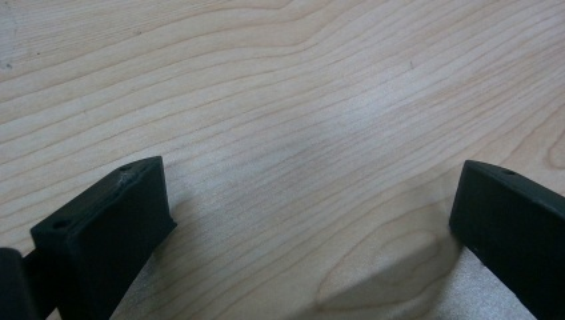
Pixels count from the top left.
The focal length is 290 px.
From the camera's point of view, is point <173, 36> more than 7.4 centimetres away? yes
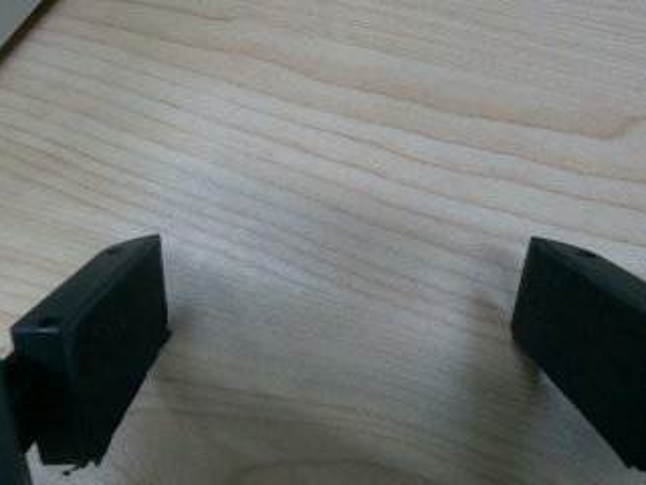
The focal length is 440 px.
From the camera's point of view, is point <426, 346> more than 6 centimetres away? yes
